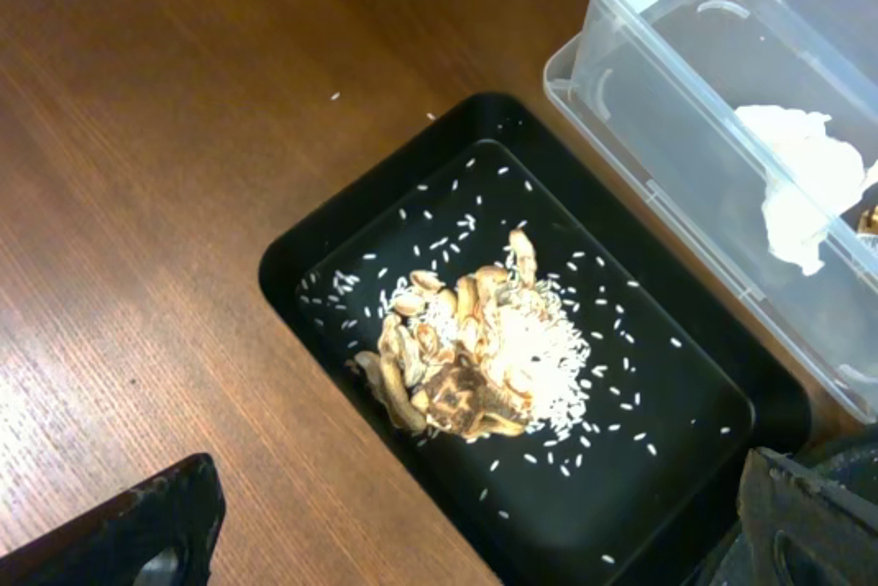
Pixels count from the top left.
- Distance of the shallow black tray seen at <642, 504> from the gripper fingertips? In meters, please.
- 0.246 meters.
